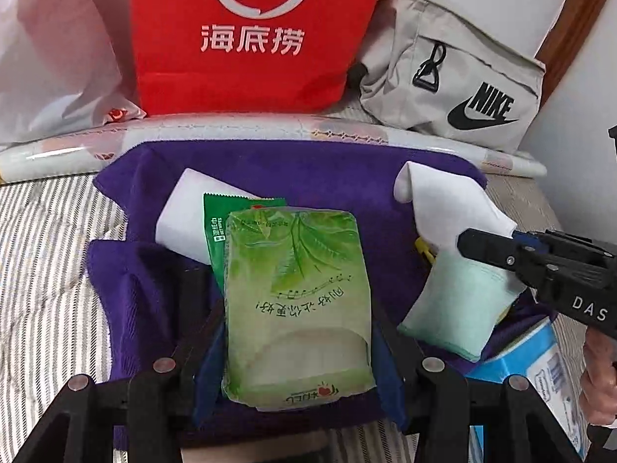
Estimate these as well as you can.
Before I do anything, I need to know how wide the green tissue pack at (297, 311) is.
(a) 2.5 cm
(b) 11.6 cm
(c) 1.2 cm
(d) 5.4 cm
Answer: d
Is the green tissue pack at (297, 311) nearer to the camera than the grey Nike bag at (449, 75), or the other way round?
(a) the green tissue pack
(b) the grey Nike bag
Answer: a
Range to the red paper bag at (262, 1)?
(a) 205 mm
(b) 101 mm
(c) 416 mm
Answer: a
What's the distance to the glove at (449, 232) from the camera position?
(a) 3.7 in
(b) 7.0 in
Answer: b
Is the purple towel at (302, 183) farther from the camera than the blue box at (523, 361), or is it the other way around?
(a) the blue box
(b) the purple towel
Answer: b
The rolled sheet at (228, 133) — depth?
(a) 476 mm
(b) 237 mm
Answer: b
